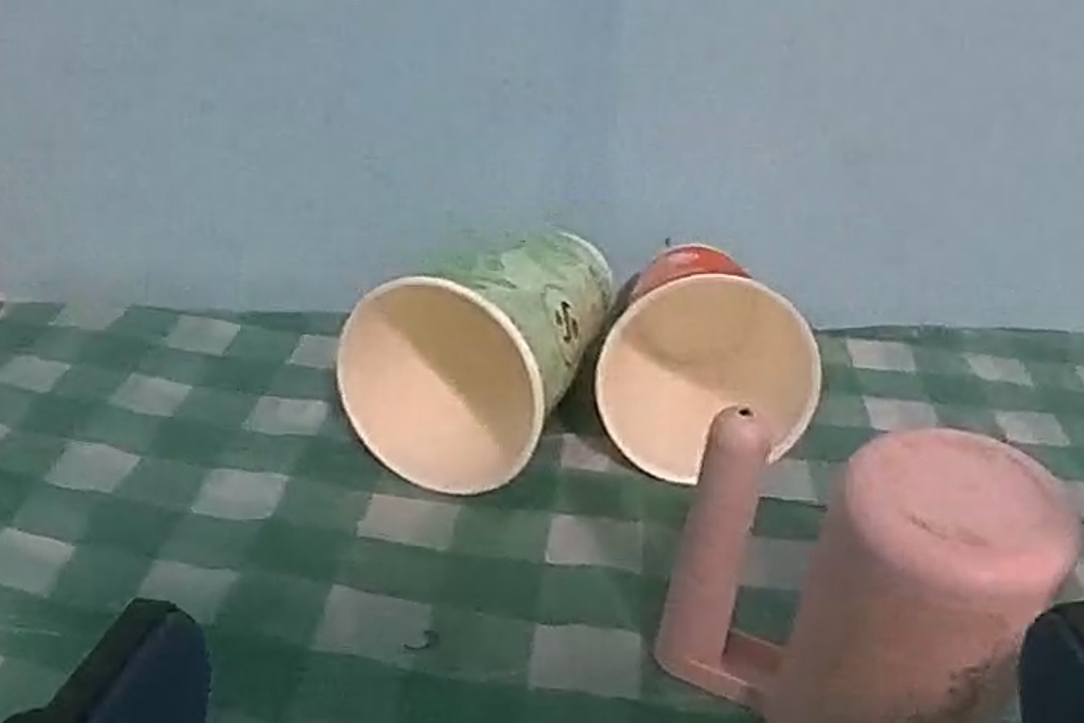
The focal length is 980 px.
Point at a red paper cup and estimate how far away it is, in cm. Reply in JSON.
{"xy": [704, 371], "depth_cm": 43.8}
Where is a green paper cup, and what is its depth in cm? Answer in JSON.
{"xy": [465, 371], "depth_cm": 40.9}
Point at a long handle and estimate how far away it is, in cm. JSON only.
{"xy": [720, 570], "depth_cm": 28.1}
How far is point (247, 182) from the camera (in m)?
0.473
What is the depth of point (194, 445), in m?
0.388
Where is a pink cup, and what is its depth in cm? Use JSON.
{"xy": [911, 626], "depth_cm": 22.3}
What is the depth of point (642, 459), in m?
0.395
